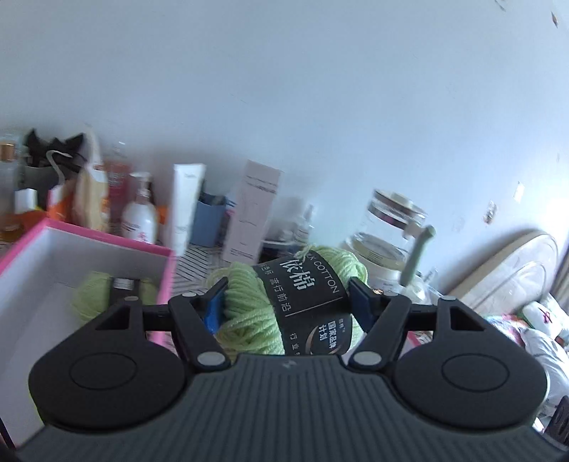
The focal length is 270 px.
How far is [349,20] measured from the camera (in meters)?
0.49

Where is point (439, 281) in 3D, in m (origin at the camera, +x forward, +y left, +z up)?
(0.869, -0.574, -0.231)

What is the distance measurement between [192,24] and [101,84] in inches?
9.64

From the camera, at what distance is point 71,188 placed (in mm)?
379

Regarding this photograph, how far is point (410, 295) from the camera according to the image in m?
0.56

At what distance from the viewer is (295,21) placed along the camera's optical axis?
47.4 centimetres

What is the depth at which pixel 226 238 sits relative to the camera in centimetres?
52.4

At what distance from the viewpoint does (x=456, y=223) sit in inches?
30.78

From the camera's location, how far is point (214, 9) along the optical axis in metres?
0.43

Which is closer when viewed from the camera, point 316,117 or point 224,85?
point 224,85

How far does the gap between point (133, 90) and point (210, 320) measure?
569mm

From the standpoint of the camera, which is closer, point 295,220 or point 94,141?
point 94,141

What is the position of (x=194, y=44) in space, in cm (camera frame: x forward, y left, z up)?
(45.3, 20.0, 37.7)

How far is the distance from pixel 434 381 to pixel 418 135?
2.371ft

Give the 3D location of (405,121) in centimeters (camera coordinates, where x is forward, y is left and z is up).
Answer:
(61.4, -30.9, 26.1)

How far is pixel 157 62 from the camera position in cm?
44.7

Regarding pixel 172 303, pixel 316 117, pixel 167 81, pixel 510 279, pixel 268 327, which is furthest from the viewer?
pixel 510 279

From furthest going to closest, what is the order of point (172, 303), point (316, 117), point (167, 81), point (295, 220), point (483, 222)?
point (483, 222) → point (295, 220) → point (316, 117) → point (167, 81) → point (172, 303)

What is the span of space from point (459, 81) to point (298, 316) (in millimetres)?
837

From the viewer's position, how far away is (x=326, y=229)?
0.68 metres

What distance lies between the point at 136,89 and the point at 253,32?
28.3cm

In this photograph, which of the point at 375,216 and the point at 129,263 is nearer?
the point at 129,263

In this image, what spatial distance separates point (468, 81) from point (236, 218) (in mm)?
797
